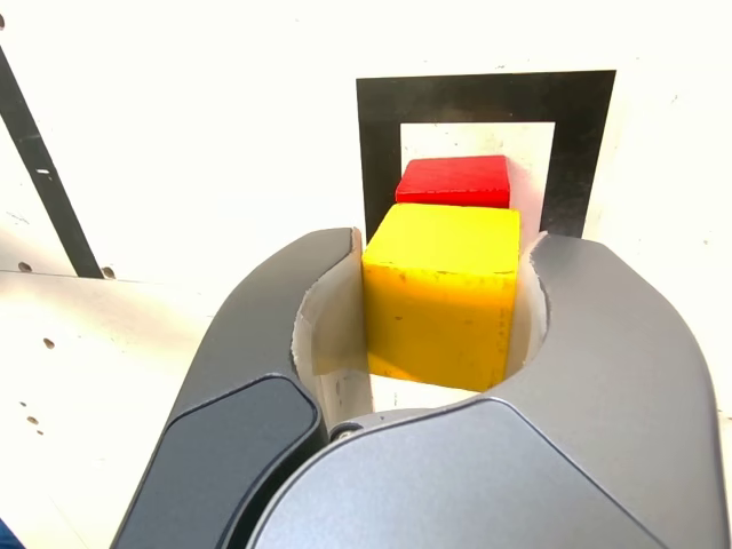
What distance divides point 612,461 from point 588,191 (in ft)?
0.516

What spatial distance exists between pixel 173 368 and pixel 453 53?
262mm

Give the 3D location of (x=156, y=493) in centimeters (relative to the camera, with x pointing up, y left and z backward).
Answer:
(-3.0, 2.8, -6.0)

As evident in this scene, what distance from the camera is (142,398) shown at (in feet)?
1.097

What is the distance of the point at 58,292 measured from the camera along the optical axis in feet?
0.959

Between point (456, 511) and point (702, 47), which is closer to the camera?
point (456, 511)

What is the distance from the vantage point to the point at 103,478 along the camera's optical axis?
0.417 meters

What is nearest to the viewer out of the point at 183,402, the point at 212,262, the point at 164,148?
the point at 183,402

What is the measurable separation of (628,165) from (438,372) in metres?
0.126

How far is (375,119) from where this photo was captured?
189mm

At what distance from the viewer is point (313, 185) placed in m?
0.212

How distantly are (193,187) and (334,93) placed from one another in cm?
9.0

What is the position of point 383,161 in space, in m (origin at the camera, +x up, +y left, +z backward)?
(0.050, -0.009, -0.198)

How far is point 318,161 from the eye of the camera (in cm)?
20.5

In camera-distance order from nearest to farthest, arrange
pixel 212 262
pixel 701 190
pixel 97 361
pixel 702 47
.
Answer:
pixel 702 47
pixel 701 190
pixel 212 262
pixel 97 361

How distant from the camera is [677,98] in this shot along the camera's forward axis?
16.2cm

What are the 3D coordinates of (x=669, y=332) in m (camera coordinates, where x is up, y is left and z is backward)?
(-0.009, -0.050, -0.072)

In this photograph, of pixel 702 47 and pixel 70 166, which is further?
pixel 70 166

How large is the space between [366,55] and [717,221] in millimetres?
158

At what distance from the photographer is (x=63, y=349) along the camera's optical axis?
32.4 centimetres

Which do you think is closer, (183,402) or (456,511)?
(456,511)

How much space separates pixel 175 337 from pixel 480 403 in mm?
268

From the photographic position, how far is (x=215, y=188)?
0.224m
